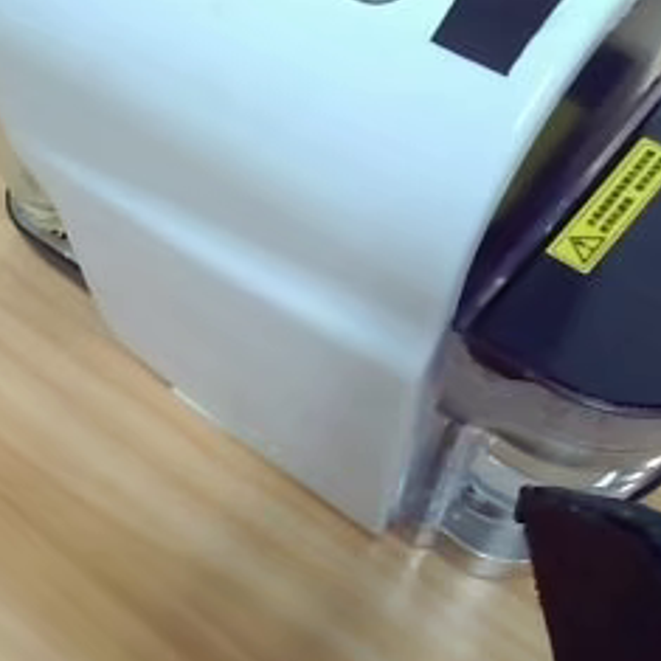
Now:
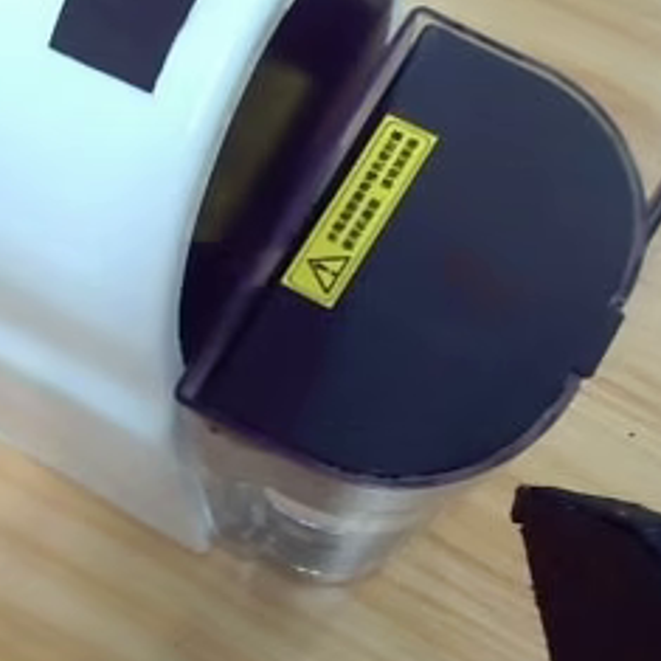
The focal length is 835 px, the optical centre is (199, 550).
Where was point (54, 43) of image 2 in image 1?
[436, 38]
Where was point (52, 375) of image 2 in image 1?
[331, 319]
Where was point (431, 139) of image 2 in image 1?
out of view
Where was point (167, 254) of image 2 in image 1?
[483, 205]
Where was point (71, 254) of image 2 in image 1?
[402, 200]
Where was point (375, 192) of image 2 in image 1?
[629, 192]
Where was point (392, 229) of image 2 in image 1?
[642, 221]
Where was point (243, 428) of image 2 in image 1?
[505, 357]
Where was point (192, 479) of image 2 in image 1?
[413, 435]
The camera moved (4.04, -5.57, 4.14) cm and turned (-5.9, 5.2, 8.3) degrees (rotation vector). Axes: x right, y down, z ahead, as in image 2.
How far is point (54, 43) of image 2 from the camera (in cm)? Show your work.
Same point in image 1: (436, 38)
Lens distortion: small
Without the rotation = (436, 38) rotated by (5.9, -5.2, -8.3) degrees = (284, -103)
Shift in x = 284 - 54 = 230 px
Pixels from centre = 284 - 199 = 85 px
Depth = (focal length * move right - pixels from centre * move ahead) / shift = (835 * 4.04 - 85 * 4.14) / 230 = (3373.4 - 351.9) / 230 = 3021.5 / 230 = 13.1 cm
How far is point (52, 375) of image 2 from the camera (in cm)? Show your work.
Same point in image 1: (331, 319)
Lens distortion: small
Without the rotation = (331, 319) rotated by (5.9, -5.2, -8.3) degrees = (216, 214)
Shift in x = 216 - 52 = 164 px
Pixels from centre = 216 - 199 = 17 px
Depth = (focal length * move right - pixels from centre * move ahead) / shift = (835 * 4.04 - 17 * 4.14) / 164 = (3373.4 - 70.38) / 164 = 3303.02 / 164 = 20.1 cm
